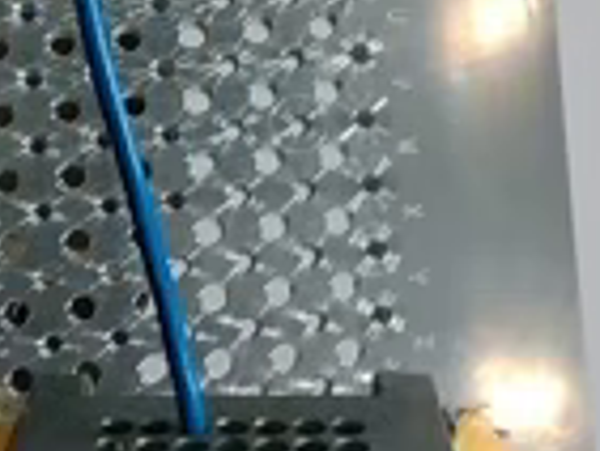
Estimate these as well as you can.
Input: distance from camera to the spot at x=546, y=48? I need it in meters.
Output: Roughly 0.402 metres.
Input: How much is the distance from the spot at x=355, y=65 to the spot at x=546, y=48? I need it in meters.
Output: Roughly 0.059 metres.
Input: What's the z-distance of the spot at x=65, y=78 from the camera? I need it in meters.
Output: Roughly 0.382 metres.
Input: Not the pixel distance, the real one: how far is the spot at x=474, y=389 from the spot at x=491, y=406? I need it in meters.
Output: Roughly 0.007 metres.
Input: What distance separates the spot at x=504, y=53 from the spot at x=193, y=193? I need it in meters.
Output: Roughly 0.105 metres.
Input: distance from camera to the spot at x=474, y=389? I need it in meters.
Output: Roughly 0.391 metres.
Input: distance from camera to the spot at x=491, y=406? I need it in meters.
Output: Roughly 0.391 metres.
